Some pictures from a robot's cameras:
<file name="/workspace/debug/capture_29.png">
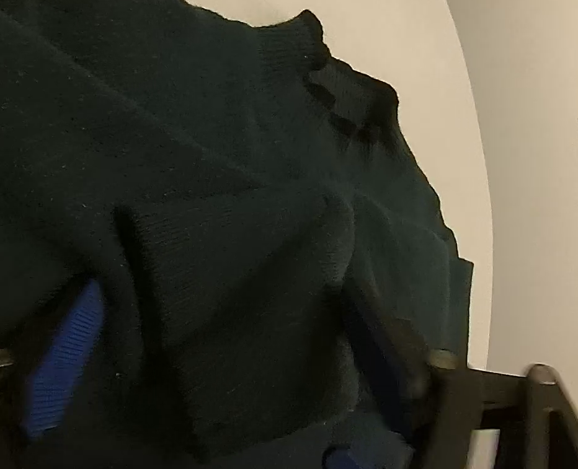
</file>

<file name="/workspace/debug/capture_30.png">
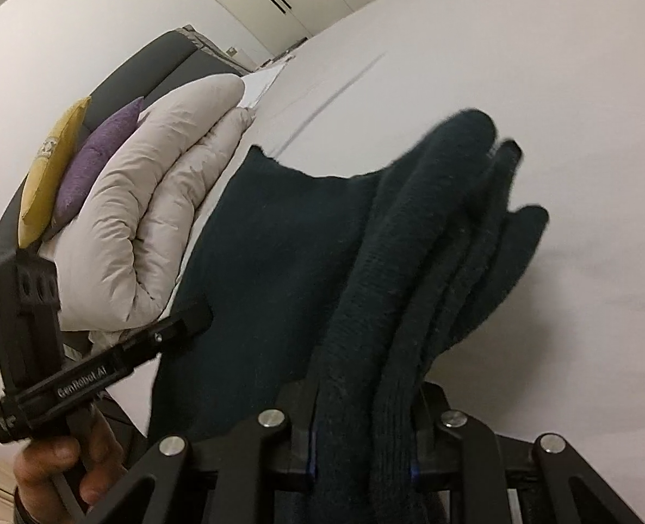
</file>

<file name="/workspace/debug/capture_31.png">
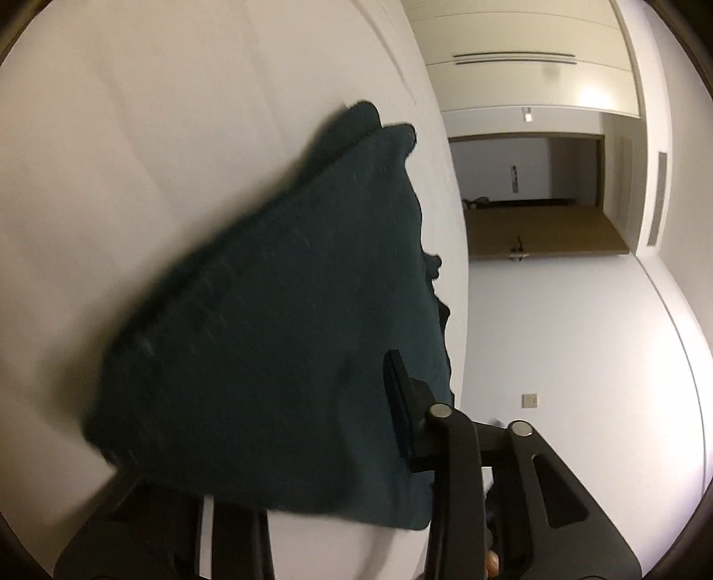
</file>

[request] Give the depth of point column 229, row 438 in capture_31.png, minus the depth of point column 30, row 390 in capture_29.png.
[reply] 25 millimeters
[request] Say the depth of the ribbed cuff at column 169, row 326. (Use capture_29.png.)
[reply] 104 millimeters
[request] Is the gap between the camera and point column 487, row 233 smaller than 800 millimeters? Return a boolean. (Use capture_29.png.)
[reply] True
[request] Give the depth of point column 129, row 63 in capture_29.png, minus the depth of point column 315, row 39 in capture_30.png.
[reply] -1098 millimeters
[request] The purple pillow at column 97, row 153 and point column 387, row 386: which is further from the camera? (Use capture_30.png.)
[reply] The purple pillow at column 97, row 153
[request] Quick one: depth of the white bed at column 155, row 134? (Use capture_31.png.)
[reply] 60 millimeters
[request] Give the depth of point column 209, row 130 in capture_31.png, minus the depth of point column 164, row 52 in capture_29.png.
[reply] -32 millimeters
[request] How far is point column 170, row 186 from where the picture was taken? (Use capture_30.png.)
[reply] 738 millimeters
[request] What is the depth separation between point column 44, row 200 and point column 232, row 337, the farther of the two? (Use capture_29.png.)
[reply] 35 millimeters
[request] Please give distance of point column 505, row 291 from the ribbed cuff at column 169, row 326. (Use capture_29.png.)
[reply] 1394 millimeters
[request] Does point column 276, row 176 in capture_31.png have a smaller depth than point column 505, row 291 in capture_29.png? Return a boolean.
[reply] True
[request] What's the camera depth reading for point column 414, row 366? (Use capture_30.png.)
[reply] 86 millimeters
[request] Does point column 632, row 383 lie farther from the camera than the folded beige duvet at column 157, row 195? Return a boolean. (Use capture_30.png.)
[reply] False
